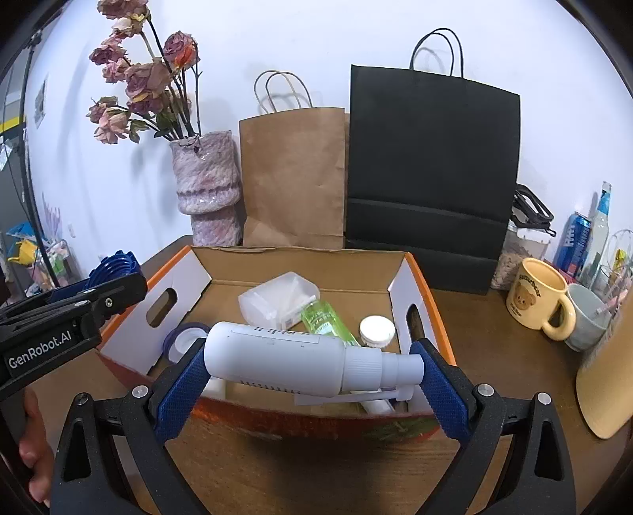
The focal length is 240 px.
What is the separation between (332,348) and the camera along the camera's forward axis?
9.1 cm

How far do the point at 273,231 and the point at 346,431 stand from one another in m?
0.358

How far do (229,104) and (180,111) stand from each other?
11.1 cm

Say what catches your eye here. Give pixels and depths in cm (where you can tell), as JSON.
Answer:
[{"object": "yellow bear mug", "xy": [538, 298]}, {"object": "white lid", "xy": [376, 329], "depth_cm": 26.1}, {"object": "blue-rimmed jar", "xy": [183, 340], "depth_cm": 24.1}, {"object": "white bottle", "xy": [276, 358], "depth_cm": 9.0}, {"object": "frosted plastic case", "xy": [276, 298], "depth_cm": 27.2}, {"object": "green transparent bottle", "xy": [323, 319]}]

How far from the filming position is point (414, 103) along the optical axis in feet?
0.790

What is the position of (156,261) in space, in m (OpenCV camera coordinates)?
(-0.338, -0.016, 0.447)

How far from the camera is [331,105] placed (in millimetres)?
354

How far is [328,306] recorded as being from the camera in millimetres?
229

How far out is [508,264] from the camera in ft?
0.992

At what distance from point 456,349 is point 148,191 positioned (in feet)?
2.592

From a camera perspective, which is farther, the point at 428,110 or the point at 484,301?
the point at 484,301

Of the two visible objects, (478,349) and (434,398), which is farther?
(478,349)

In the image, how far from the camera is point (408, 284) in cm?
27.8

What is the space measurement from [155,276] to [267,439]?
0.755 ft

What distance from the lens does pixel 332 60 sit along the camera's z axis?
1.001ft

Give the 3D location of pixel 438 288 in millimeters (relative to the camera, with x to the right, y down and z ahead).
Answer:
(198, 32, 347)

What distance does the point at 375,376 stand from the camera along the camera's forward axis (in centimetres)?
9.0
